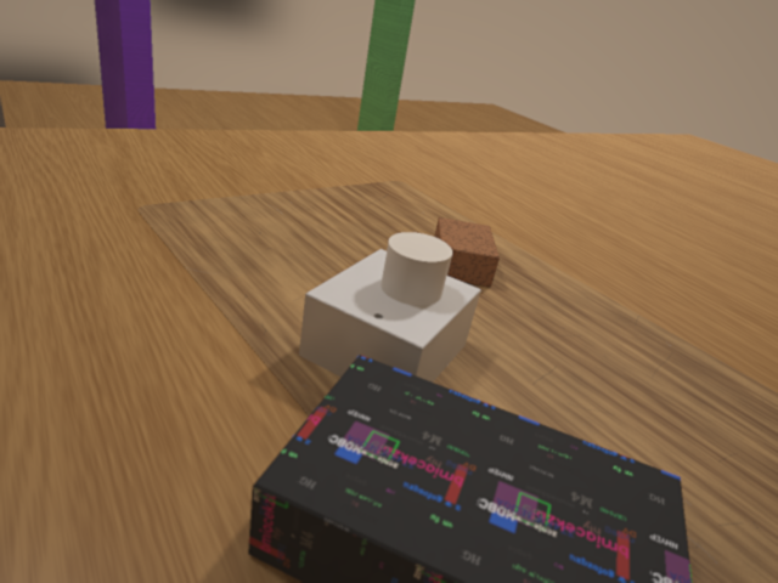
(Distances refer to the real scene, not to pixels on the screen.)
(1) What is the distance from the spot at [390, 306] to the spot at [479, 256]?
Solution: about 122 mm
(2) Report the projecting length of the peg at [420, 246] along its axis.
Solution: about 24 mm
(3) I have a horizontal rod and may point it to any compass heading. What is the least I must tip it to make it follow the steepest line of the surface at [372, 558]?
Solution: about 90 deg
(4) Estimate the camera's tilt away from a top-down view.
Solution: about 61 deg
